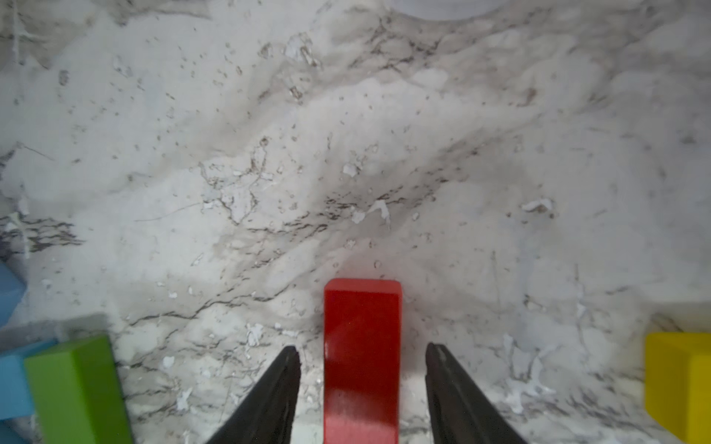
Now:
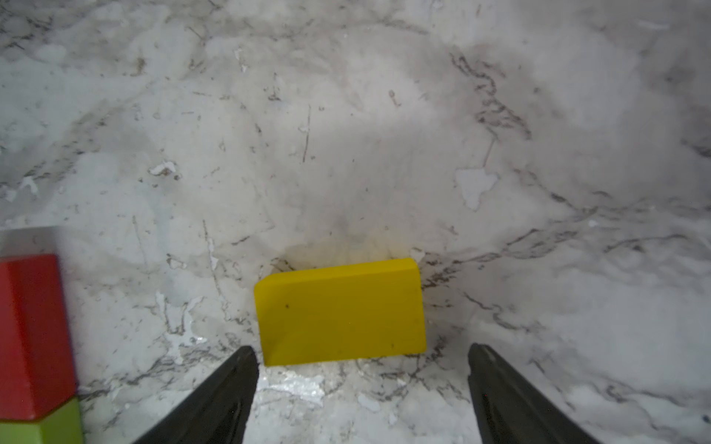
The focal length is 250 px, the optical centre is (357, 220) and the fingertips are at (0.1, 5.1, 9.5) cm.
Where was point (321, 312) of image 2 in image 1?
out of view
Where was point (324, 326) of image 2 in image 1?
out of view
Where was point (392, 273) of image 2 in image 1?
out of view
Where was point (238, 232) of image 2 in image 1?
[616, 281]
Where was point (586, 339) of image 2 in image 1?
out of view
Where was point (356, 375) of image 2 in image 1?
out of view
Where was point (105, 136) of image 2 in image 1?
[476, 166]
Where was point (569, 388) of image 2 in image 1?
out of view
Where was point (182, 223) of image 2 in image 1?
[549, 265]
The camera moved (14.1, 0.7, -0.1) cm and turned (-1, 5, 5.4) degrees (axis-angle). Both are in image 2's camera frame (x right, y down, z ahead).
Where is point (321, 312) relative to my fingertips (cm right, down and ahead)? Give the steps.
In image 1: out of view, so can't triangulate
Depth ≈ 9.1 cm
Right of the camera ≈ -1.3 cm
Down from the camera ≈ 3.1 cm
From the fingertips = (right, down, depth) - fingertips = (-1.3, 3.1, 9.1) - (0.1, 5.1, 9.5) = (-1.4, -2.0, -0.4) cm
Is that point where the fingertips would close? no
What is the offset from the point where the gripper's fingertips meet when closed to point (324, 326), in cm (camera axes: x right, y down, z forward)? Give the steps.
In image 1: out of view, so can't triangulate
Depth ≈ 9.1 cm
Right of the camera ≈ -1.2 cm
Down from the camera ≈ 3.6 cm
From the fingertips = (right, down, depth) - fingertips = (-1.2, 3.6, 9.1) - (0.1, 5.1, 9.5) = (-1.3, -1.5, -0.4) cm
Is that point where the fingertips would close? maybe
